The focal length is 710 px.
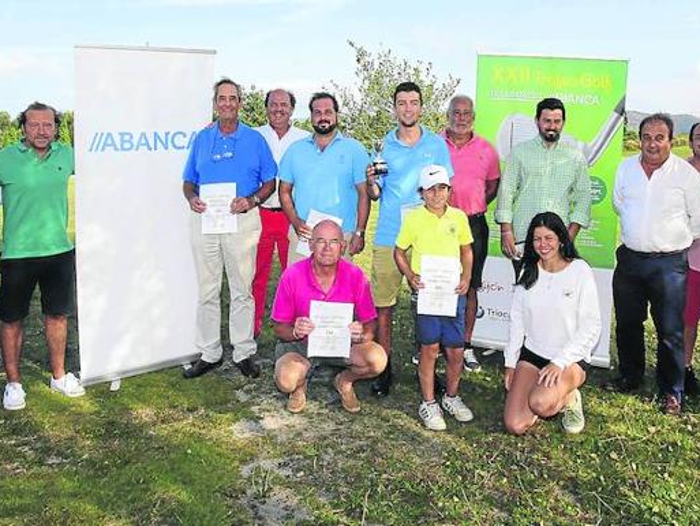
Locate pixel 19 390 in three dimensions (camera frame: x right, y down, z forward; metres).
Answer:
(-2.43, 0.94, 5.33)

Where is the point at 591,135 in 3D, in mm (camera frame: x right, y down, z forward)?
(2082, -1094, 6040)

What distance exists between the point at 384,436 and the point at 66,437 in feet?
6.94

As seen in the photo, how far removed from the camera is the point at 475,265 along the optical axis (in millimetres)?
5877

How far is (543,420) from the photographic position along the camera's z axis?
4.97 meters

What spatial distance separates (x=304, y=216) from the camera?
564cm

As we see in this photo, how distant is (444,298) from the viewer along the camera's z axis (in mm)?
4896

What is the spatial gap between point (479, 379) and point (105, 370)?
305cm

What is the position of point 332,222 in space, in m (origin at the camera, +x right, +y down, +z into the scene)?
(-0.12, -0.28, 4.87)

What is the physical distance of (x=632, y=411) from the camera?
5125mm

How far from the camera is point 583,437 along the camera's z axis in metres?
4.70

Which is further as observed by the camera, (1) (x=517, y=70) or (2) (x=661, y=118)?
(1) (x=517, y=70)

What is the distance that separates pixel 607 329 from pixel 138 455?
3973mm

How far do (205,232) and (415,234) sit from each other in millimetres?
1765

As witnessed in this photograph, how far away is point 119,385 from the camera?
18.8ft

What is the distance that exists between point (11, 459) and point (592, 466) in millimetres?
3585

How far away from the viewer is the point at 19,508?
3.87 meters

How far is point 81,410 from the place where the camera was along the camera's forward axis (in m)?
5.29

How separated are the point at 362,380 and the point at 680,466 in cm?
234

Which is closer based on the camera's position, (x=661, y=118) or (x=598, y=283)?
(x=661, y=118)
